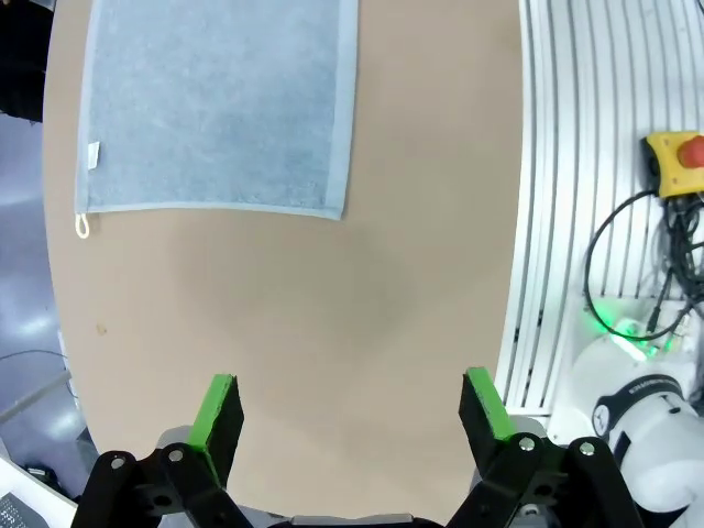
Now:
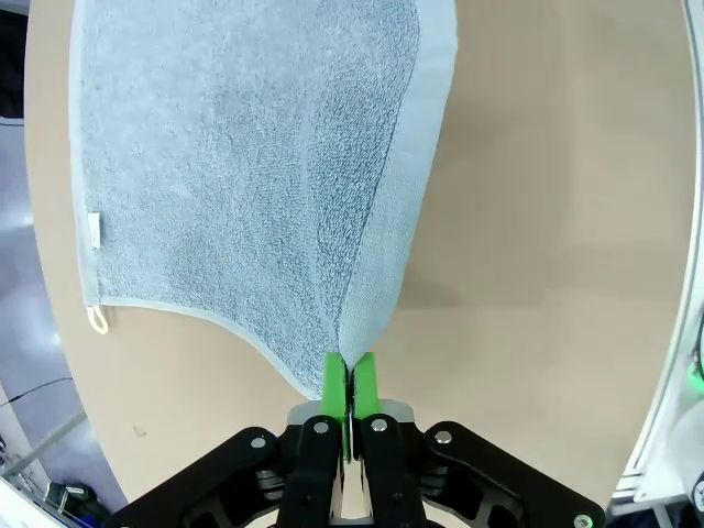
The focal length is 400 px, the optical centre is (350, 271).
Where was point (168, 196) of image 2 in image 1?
[150, 127]
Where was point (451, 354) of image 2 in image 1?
[333, 237]
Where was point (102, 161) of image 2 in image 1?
[105, 105]
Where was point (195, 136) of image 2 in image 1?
[172, 87]
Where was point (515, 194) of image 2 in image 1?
[375, 120]
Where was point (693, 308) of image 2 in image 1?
[578, 252]
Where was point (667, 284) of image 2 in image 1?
[503, 187]
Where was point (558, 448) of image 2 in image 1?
[428, 329]
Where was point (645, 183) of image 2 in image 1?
[475, 111]
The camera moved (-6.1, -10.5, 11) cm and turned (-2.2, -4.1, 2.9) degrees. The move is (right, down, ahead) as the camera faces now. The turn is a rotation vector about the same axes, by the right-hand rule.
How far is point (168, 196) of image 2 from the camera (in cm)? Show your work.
Match in image 1: (150, 127)
Lens distortion: too large to triangulate
Depth ≈ 28.3 cm
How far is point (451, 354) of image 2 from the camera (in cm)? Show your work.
Match in image 1: (333, 237)
Lens distortion: small
With the camera's turn undone = (333, 237) rotated by (2.2, 4.1, -2.9) degrees = (360, 222)
Disparity in y = 222 - 354 = -132 px
Pixels from centre = 222 - 271 = -49 px
Depth = (focal length * move down - pixels from centre * move ahead) / disparity = (400 * (-10.5) - (-49) * 11) / (-132) = (-4200 - (-539)) / (-132) = -3661 / (-132) = 27.7 cm
